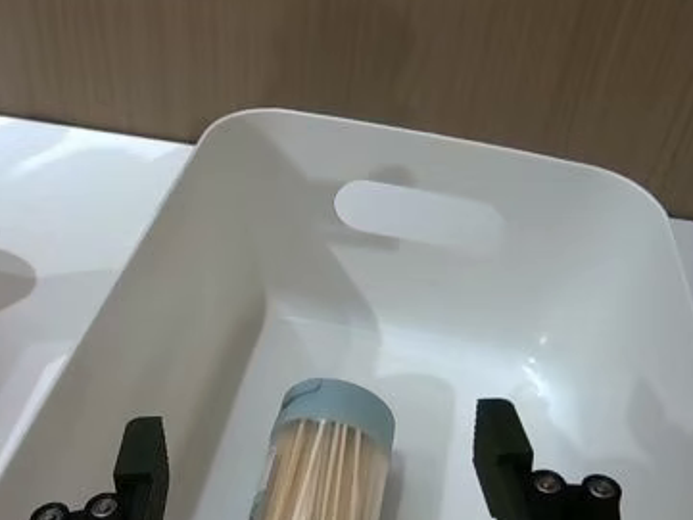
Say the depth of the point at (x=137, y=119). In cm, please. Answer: 50.5 cm.
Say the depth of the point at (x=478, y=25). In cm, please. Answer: 43.1 cm.
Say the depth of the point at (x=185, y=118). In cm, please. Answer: 50.0 cm.
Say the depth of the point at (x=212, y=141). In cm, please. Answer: 31.9 cm.
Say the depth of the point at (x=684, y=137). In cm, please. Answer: 46.5 cm.
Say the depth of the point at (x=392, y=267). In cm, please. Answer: 37.7 cm.
